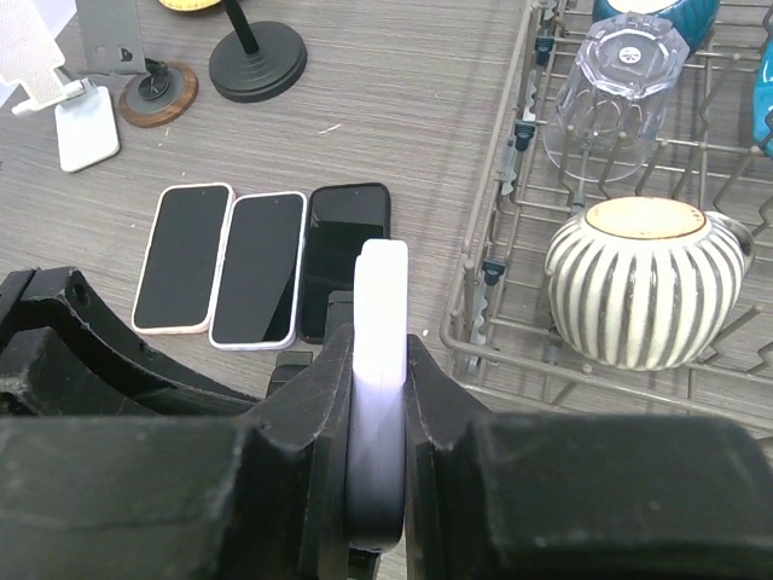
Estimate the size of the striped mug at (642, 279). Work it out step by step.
Actual size: about 9.7 cm
Edge pixels: (616, 368), (666, 200)
Size in pixels = sqrt((666 - 616)^2 + (368 - 200)^2) = 175 px
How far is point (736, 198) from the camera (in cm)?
37.6
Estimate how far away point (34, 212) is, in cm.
49.1
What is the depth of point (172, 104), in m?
0.516
